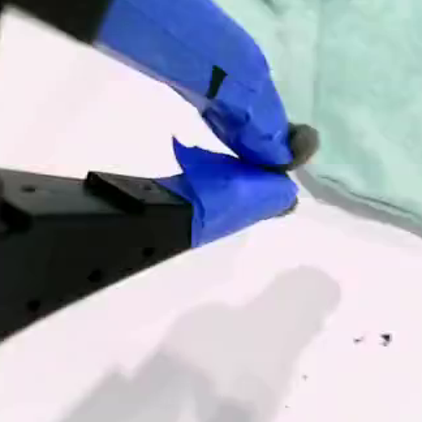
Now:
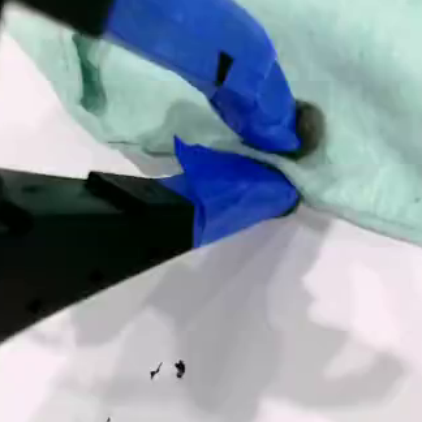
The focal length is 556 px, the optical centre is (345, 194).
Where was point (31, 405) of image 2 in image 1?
[142, 389]
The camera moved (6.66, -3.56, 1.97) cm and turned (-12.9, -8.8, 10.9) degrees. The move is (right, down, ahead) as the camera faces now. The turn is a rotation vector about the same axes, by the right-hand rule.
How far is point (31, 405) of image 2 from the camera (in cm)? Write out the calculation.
Match in image 1: (142, 389)
Lens distortion: too large to triangulate
Estimated depth ≈ 16.5 cm
